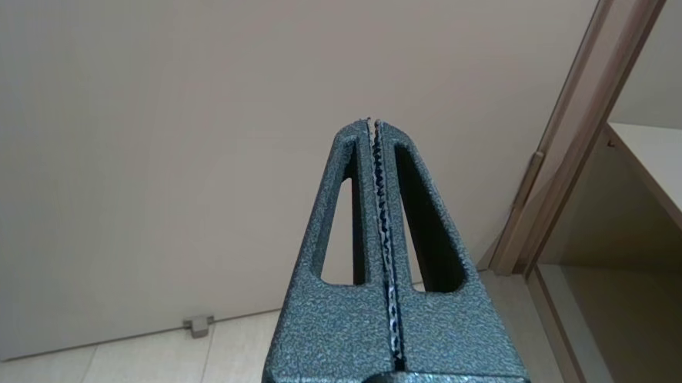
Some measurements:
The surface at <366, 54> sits 646 millimetres from the camera.
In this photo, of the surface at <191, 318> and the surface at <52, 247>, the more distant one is the surface at <191, 318>.
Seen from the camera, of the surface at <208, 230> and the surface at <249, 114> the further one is the surface at <208, 230>.
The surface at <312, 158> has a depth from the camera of 731 millimetres.
